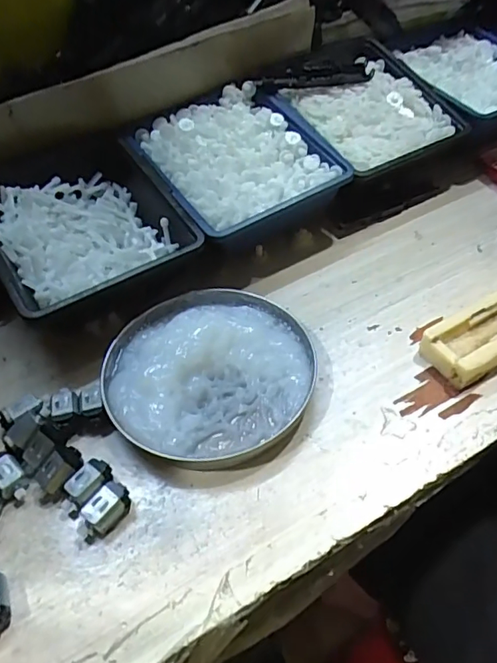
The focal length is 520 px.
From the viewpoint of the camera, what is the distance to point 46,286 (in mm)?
383

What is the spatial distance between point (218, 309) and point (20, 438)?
162 millimetres

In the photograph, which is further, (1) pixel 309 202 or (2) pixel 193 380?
(1) pixel 309 202

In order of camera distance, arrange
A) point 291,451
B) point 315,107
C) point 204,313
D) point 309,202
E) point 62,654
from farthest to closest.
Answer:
point 315,107, point 309,202, point 204,313, point 291,451, point 62,654

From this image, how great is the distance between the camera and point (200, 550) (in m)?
0.29

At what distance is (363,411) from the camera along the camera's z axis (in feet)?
1.14

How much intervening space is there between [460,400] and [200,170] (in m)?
0.28

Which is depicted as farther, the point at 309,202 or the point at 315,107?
the point at 315,107

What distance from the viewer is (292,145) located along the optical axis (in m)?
0.46

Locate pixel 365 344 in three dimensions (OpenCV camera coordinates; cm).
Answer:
(8.8, 1.0, 38.9)

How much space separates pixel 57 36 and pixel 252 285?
0.42 metres

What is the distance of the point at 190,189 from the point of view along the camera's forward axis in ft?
1.41

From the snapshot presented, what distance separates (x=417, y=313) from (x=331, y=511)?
0.17 meters

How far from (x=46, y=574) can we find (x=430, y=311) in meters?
0.32

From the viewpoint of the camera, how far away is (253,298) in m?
0.40

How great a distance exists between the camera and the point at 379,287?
425 millimetres

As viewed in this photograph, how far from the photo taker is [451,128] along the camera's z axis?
48.6cm

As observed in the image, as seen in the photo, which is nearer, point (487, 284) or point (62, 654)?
point (62, 654)

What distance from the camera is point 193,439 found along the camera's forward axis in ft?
1.10

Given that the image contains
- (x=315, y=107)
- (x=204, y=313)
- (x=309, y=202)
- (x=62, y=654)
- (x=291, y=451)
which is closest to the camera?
(x=62, y=654)

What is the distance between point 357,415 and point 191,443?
11.2 cm

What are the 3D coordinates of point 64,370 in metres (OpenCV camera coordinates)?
(-0.140, 0.029, 0.393)

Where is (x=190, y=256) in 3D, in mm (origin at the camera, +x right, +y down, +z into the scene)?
(-44, -57, 394)
